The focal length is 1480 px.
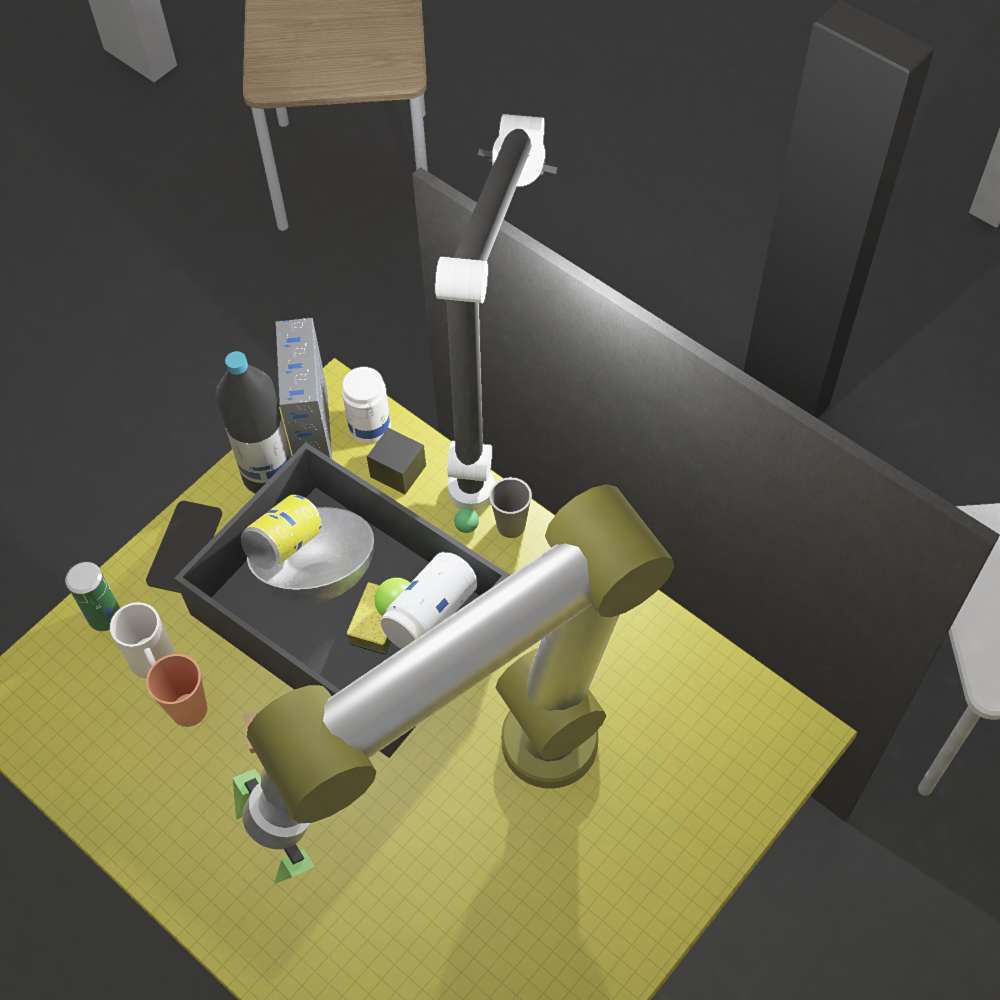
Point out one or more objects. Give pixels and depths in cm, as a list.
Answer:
- cup [510,506]: 237.1 cm

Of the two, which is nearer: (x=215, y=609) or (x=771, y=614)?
(x=215, y=609)

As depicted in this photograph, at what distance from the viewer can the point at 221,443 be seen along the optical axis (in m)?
3.566

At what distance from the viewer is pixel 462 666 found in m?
1.706

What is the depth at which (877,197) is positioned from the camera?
2.888 metres

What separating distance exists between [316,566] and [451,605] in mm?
271

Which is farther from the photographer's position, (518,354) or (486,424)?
(486,424)

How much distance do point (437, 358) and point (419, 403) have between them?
763mm

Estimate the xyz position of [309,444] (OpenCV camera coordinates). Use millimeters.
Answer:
(-304, -89, 2367)

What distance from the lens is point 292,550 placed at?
2227 mm

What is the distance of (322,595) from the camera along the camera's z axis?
219.2cm

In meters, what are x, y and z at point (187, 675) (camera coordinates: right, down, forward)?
(-0.462, 0.259, 2.191)

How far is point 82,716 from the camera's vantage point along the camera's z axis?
7.295ft

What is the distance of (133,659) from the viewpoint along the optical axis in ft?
7.207

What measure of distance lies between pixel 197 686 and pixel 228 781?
0.155 meters

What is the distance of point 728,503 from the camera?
2479mm

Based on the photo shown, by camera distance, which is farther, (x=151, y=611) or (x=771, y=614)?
(x=771, y=614)

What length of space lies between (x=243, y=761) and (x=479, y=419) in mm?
615
